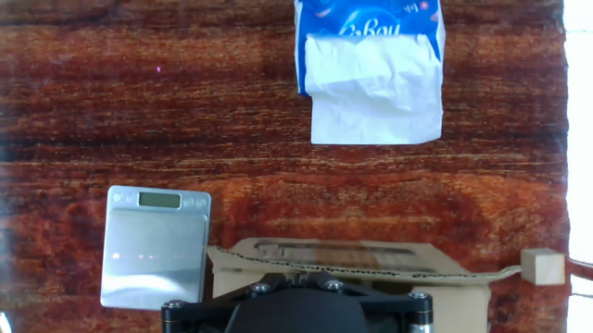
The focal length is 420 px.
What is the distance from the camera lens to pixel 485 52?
45.5 centimetres

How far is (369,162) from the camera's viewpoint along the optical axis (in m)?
0.456

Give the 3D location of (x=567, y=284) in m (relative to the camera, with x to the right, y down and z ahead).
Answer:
(0.295, 0.124, 0.463)

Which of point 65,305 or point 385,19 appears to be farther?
point 65,305

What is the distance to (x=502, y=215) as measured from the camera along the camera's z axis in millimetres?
459

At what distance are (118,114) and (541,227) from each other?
0.475 metres

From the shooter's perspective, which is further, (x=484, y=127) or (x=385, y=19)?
(x=484, y=127)

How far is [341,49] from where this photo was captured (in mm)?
403

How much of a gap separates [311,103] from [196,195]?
15.7cm

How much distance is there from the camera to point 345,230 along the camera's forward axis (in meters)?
0.457

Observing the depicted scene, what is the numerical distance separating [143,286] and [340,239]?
0.214 meters

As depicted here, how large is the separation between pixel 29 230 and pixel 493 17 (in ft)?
1.806

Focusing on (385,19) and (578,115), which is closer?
(385,19)

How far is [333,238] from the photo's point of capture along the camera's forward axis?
0.456 metres

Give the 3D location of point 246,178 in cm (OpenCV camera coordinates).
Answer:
(-5.9, 0.6, 45.4)

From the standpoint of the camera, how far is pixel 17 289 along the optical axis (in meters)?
0.451

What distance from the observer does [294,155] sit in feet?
1.489

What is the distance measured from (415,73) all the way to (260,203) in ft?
0.679

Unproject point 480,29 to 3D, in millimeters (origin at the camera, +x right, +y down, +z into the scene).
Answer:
(195, -155, 455)

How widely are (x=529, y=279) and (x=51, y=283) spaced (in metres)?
0.509

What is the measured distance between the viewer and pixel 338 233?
45.7 cm
